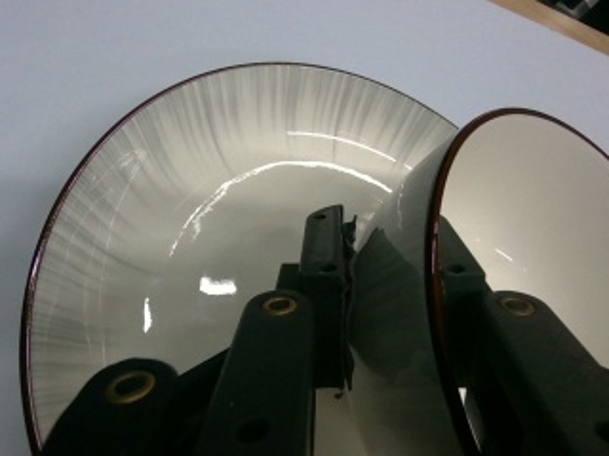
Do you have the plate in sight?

Yes

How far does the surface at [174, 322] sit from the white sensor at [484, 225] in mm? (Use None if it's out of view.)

None

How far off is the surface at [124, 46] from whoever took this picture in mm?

About 166 millimetres

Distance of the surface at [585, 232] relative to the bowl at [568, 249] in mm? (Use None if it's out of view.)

About 9 millimetres

